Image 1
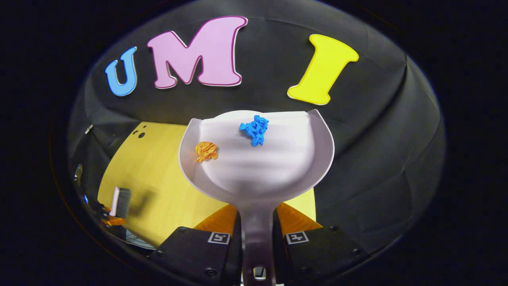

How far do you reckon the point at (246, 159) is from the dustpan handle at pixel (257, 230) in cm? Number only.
10.9

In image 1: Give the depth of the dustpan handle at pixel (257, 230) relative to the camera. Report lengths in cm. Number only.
8.6

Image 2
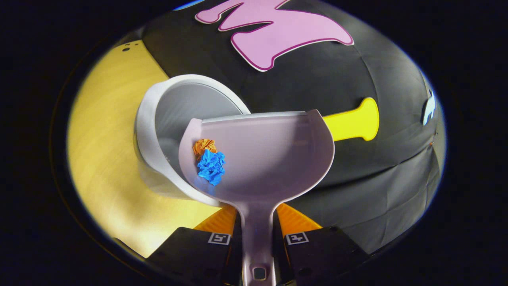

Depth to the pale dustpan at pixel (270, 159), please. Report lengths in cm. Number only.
16.9

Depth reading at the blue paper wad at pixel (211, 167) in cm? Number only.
15.8

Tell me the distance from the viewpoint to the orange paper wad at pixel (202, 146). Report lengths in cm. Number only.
16.8

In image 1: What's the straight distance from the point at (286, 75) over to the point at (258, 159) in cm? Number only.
27.4

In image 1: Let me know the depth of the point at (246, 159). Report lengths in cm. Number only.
17.4

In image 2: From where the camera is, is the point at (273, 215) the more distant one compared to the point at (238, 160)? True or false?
False

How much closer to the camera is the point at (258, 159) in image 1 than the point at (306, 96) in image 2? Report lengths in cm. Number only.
11.4

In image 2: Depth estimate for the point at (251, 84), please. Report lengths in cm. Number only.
29.5

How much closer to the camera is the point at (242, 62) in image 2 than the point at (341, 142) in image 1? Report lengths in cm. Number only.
29.6

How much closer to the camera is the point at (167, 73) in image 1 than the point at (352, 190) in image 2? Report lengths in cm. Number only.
14.1

